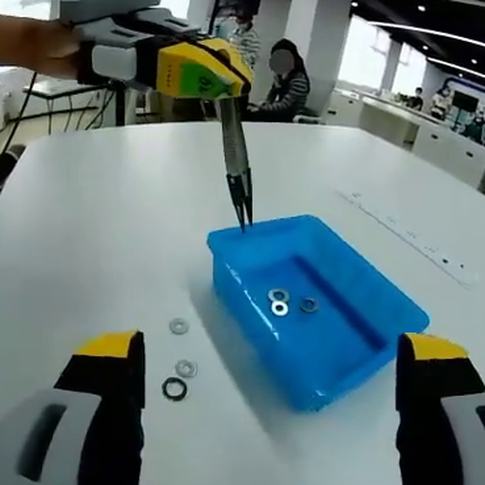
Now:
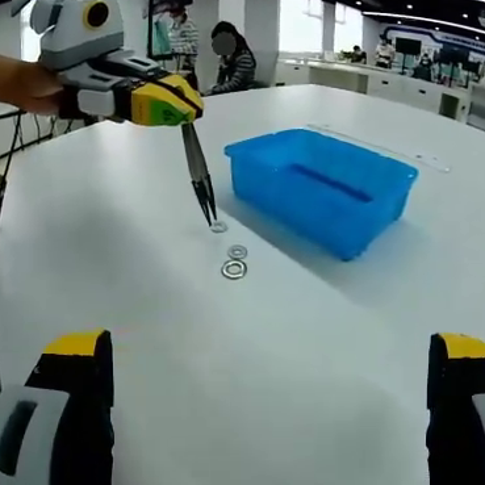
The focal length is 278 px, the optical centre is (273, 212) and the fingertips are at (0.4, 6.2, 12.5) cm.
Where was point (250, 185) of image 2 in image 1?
[227, 287]
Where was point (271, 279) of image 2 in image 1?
[209, 414]
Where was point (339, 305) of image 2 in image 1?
[276, 472]
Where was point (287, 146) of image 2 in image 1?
[289, 235]
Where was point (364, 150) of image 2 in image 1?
[374, 269]
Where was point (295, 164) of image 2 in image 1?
[296, 257]
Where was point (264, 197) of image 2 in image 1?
[240, 306]
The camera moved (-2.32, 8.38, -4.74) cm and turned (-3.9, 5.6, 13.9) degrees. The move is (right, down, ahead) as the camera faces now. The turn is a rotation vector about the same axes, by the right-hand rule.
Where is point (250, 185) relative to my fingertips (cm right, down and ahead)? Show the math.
Match in image 1: (227, 287)
Lens distortion: small
Corrected for the turn = (227, 287) rotated by (3.9, -5.6, -13.9) degrees = (217, 280)
Parallax in y = 280 - 185 = 95 px
Pixels from centre = 280 - 212 = 68 px
Depth = (focal length * move down - pixels from centre * move ahead) / parallax = (278 * 8.38 - 68 * (-4.74)) / 95 = (2329.64 - (-322.32)) / 95 = 2651.96 / 95 = 27.9 cm
Right of the camera = (x - centre x) * depth / focal length = (250 - 273) * 27.9 / 278 = -2.3 cm
Down from the camera = (y - centre y) * depth / focal length = (185 - 212) * 27.9 / 278 = -2.7 cm
Offset = (right, down, depth) - fingertips = (-2.3, -2.7, 27.9) - (0.4, 6.2, 12.5) = (-2.7, -8.9, 15.4) cm
Between the fingers? no
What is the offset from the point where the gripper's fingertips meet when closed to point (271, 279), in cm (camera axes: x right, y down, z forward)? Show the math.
Match in image 1: (209, 414)
Lens distortion: too large to triangulate
Estimated depth ~ 19.9 cm
Right of the camera = (x - centre x) * depth / focal length = (271 - 273) * 19.9 / 278 = -0.1 cm
Down from the camera = (y - centre y) * depth / focal length = (279 - 212) * 19.9 / 278 = 4.8 cm
Offset = (right, down, depth) - fingertips = (-0.1, 4.8, 19.9) - (0.4, 6.2, 12.5) = (-0.5, -1.4, 7.4) cm
Between the fingers? no
